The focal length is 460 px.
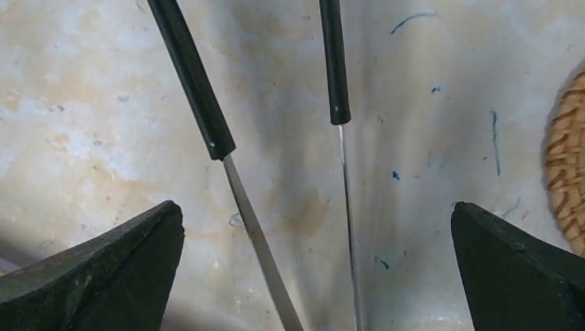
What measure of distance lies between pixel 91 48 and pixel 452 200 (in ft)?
0.517

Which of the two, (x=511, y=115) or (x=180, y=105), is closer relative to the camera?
(x=511, y=115)

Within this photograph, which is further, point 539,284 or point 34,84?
point 34,84

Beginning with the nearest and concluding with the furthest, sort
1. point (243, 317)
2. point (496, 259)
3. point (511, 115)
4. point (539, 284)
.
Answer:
1. point (539, 284)
2. point (496, 259)
3. point (511, 115)
4. point (243, 317)

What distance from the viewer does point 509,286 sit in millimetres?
102

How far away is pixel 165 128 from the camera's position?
0.628ft

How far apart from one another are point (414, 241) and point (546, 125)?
0.065 metres

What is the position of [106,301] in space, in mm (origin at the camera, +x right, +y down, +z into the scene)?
(-39, 28, 102)

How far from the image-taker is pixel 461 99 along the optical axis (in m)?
0.168

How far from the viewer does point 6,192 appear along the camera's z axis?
207 millimetres

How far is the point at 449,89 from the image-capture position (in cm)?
16.8

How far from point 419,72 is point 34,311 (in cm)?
14.1

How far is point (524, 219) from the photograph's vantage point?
0.165m

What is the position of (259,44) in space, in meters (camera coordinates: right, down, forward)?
(-0.013, -0.048, 0.182)

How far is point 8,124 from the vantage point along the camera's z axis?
20.6 centimetres

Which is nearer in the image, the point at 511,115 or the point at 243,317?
the point at 511,115

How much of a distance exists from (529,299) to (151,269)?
0.092m

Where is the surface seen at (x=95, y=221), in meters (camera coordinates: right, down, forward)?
(-0.081, 0.023, 0.200)

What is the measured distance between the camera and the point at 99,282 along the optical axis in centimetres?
9.8

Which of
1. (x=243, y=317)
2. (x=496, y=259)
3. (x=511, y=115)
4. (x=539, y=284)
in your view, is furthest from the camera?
(x=243, y=317)

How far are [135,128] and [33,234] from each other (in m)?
0.065

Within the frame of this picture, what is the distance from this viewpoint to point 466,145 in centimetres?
16.8
